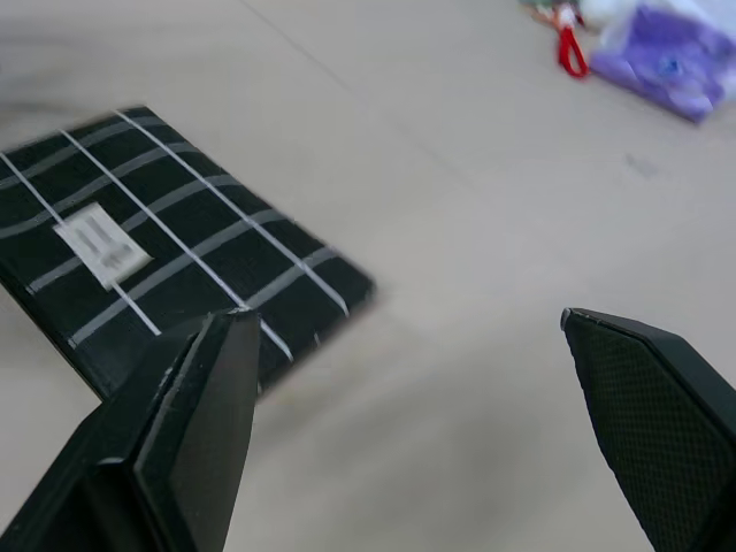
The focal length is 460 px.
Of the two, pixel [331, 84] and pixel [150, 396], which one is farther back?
Pixel [331, 84].
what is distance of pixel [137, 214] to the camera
Approximately 245 mm.
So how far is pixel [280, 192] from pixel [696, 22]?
Approximately 400 mm.
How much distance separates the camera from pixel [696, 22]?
Approximately 395 mm.
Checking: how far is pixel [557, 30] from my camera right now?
Approximately 488 mm.
